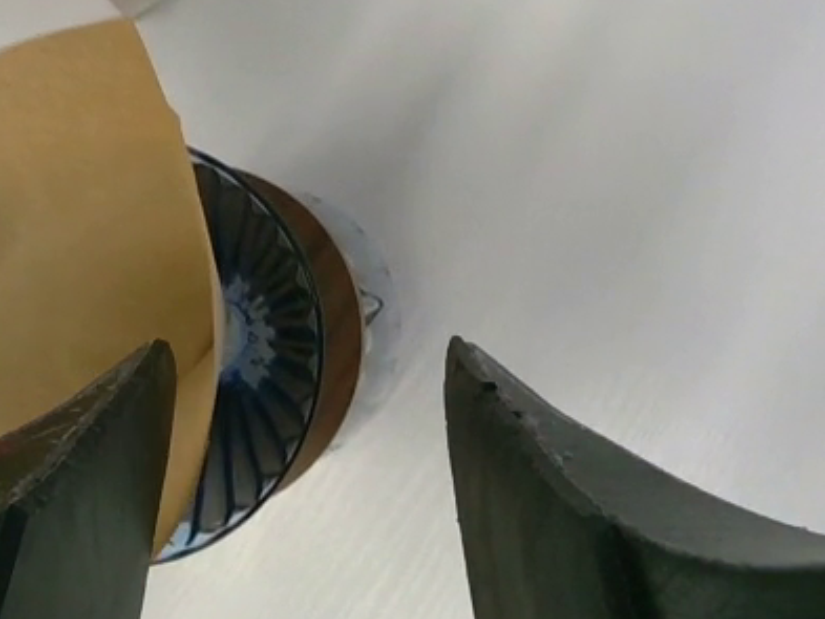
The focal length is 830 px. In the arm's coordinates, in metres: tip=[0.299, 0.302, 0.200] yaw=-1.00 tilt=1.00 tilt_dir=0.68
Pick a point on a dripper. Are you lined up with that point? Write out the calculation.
Dripper: pixel (257, 353)
Going straight down, the gripper lands at: (385, 351)
Offset right in the image ≈ -0.019 m
Offset up in the image ≈ -0.001 m
Image right, in the arm's axes = (cos(yaw), sin(yaw)) = (cos(-1.00), sin(-1.00)) = (0.540, -0.841)
Image up, in the arm's axes = (-sin(yaw), cos(yaw)) = (0.841, 0.540)
Move = offset right × image right + offset up × image up = -0.019 × (0.540, -0.841) + (-0.001) × (0.841, 0.540) = (-0.011, 0.015) m
Goal = tip + move = (0.299, 0.302) + (-0.011, 0.015) = (0.288, 0.317) m
Length of the move = √((-0.011)² + 0.015²) = 0.019 m
Lined up (within 0.02 m)? 0.019 < 0.02, so yes
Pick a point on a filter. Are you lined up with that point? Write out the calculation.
Filter: pixel (15, 261)
Going straight down, the gripper lands at: (385, 351)
Offset right in the image ≈ -0.064 m
Offset up in the image ≈ 0.019 m
Image right, in the arm's axes = (cos(yaw), sin(yaw)) = (cos(-1.00), sin(-1.00)) = (0.540, -0.841)
Image up, in the arm's axes = (-sin(yaw), cos(yaw)) = (0.841, 0.540)
Move = offset right × image right + offset up × image up = -0.064 × (0.540, -0.841) + 0.019 × (0.841, 0.540) = (-0.019, 0.064) m
Goal = tip + move = (0.299, 0.302) + (-0.019, 0.064) = (0.280, 0.366) m
Length of the move = √((-0.019)² + 0.064²) = 0.067 m
Lined up (within 0.02 m)? 0.067 ≥ 0.02, so no
